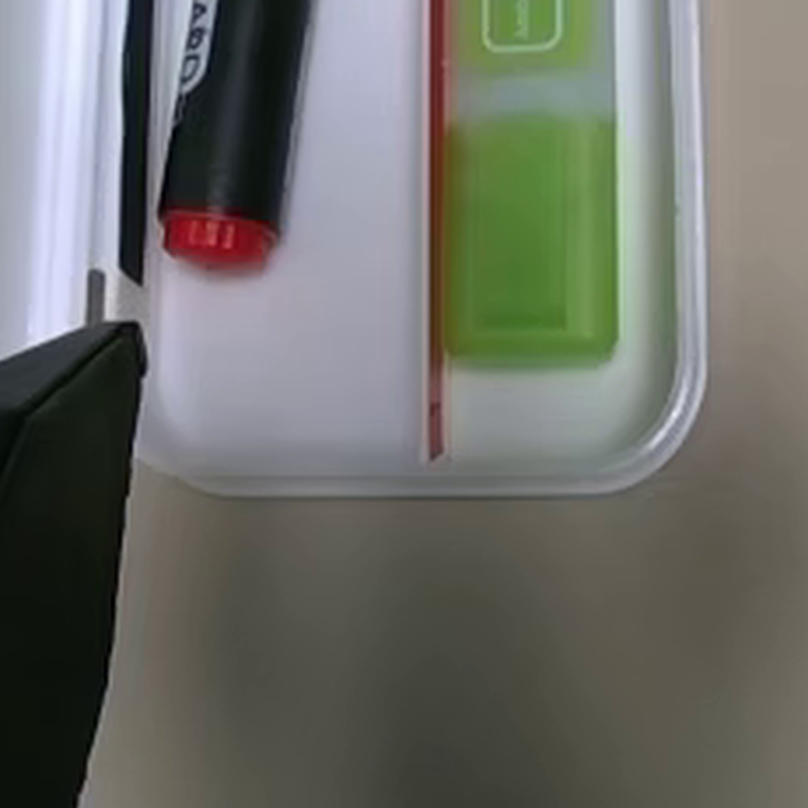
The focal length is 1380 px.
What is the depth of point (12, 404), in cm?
10.0
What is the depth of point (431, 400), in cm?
19.8
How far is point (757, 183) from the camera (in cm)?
20.0
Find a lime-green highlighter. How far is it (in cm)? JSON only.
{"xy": [526, 232], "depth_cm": 19.3}
